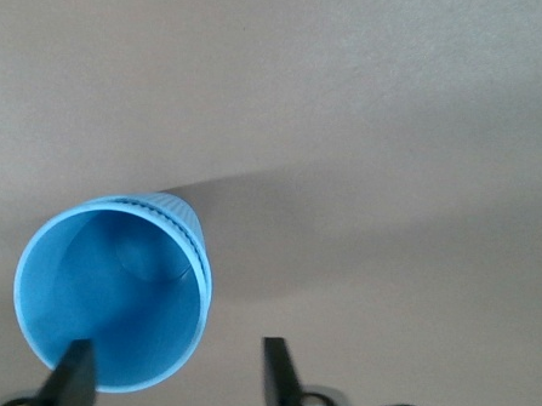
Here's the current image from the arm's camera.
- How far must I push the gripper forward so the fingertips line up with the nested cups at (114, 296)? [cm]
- 10.2 centimeters more.
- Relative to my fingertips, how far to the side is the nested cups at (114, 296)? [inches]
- 1.6 inches to the left.
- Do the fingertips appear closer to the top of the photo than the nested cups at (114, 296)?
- No.
